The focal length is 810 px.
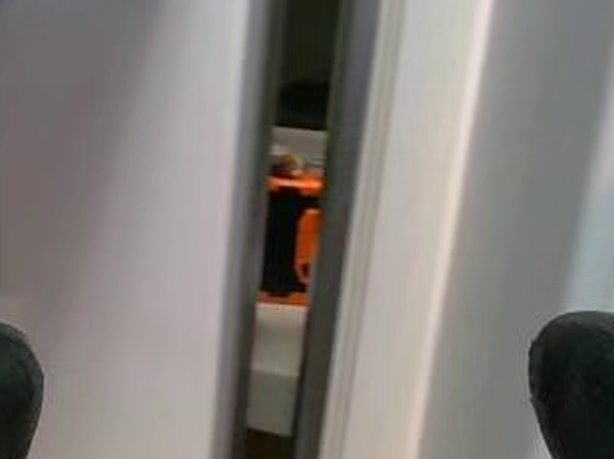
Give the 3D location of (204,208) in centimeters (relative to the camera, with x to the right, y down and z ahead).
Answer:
(-3.5, -0.7, 27.7)

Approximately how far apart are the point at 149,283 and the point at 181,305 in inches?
0.56

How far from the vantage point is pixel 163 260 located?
0.28 metres

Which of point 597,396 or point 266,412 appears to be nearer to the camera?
point 597,396

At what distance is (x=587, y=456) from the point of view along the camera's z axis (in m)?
0.09

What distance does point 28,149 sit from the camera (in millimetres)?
289

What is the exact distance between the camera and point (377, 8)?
0.827ft

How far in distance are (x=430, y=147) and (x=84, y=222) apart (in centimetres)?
12.6

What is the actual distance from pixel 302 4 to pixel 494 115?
71 millimetres

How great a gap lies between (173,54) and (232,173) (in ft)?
0.14

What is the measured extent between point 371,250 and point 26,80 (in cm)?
13.7

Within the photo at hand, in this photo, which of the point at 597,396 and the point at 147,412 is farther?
the point at 147,412

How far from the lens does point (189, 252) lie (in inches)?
11.06

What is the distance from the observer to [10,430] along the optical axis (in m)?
0.09

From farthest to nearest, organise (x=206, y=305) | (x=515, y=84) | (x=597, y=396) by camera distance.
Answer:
1. (x=206, y=305)
2. (x=515, y=84)
3. (x=597, y=396)

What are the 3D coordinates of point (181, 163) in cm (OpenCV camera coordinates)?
(-4.3, -2.2, 27.5)

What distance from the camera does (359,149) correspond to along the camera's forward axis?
26.1 centimetres

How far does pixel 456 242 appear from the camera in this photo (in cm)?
26.0

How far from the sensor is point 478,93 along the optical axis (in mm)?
250

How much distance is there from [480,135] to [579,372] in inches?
6.59

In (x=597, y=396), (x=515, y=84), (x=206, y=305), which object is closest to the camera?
(x=597, y=396)

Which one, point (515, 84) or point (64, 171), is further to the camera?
point (64, 171)

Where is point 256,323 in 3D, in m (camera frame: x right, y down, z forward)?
(-0.018, 0.034, 0.287)
